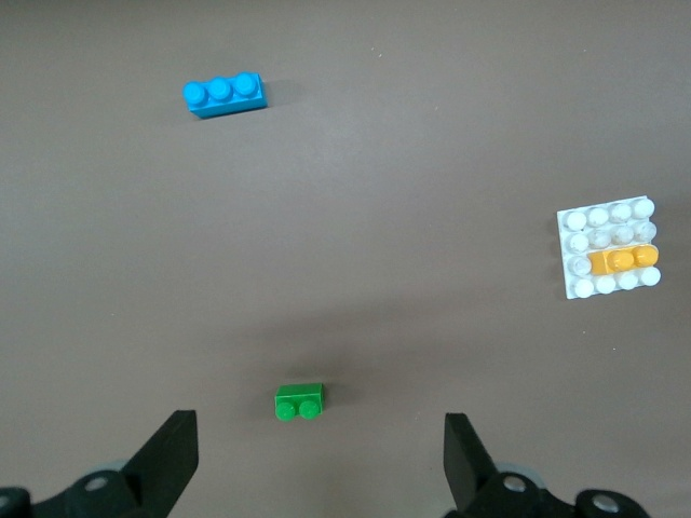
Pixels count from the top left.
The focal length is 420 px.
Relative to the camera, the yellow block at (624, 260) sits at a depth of 21.1 inches.
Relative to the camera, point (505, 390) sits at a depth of 24.0 inches.
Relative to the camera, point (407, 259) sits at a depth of 23.0 inches.
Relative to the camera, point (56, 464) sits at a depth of 24.1 inches.
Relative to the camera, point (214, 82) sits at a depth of 19.8 inches.
